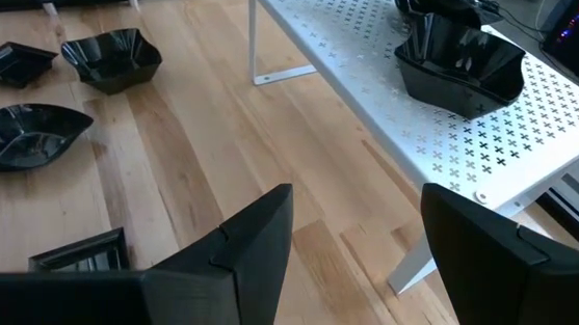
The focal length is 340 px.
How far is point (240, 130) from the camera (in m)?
0.393
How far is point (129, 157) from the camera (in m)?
0.343
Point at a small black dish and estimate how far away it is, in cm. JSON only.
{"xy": [114, 59], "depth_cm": 42.0}
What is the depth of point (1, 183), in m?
0.301
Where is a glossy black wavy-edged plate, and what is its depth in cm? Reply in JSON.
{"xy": [459, 63], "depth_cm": 28.8}
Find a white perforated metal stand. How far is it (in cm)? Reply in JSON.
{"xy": [284, 76], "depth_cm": 47.1}
